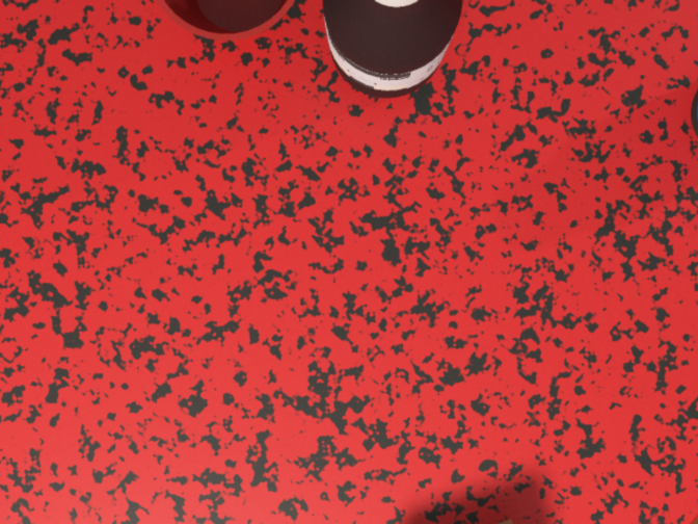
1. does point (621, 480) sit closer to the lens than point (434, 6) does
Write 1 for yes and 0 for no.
0
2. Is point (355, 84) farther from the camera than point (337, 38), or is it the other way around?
point (355, 84)
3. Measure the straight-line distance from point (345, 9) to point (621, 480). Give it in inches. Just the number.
12.1
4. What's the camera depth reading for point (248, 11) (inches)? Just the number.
30.2
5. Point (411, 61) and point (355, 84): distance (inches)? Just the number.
4.8
